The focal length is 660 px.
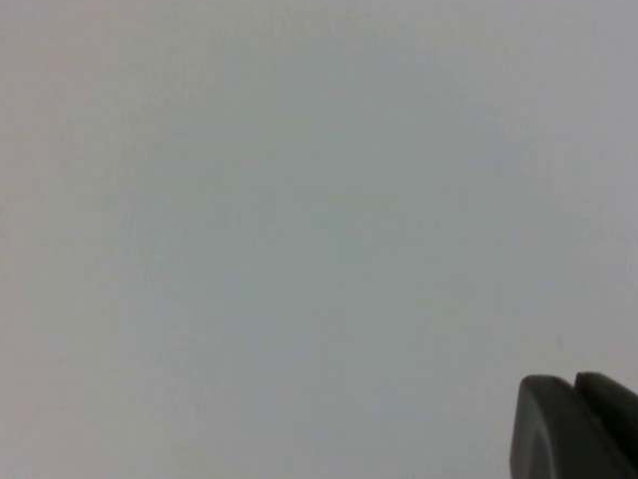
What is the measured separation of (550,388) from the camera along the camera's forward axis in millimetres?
103

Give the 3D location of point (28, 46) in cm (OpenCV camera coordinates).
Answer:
(-18.4, -12.3, 42.2)

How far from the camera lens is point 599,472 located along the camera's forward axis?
0.258 feet

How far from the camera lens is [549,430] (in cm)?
9.1

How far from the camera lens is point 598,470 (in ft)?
0.260

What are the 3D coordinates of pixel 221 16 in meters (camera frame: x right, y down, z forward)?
(-0.062, -0.142, 0.424)

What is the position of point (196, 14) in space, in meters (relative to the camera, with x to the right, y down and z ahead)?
(-0.078, -0.143, 0.424)

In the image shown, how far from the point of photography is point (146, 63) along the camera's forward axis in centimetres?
42.5

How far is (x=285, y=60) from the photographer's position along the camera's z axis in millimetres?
428

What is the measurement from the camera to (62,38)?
42.2cm

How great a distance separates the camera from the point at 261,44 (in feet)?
1.400

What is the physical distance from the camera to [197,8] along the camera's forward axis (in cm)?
42.3
